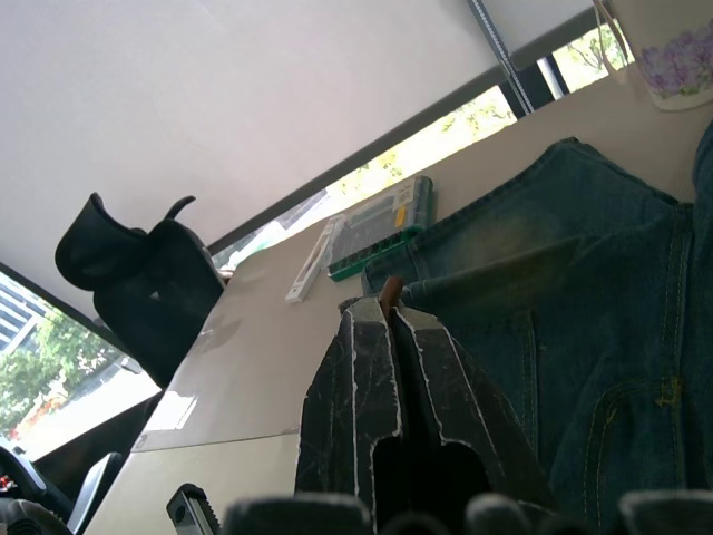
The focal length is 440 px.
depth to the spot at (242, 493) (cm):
40
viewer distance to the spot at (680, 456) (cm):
21
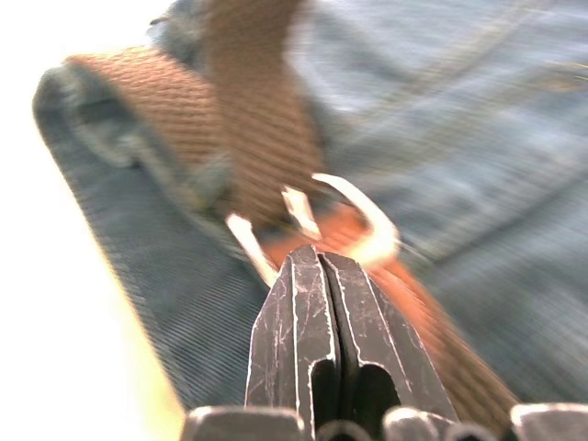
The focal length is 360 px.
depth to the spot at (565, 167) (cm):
13
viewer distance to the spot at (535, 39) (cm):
17
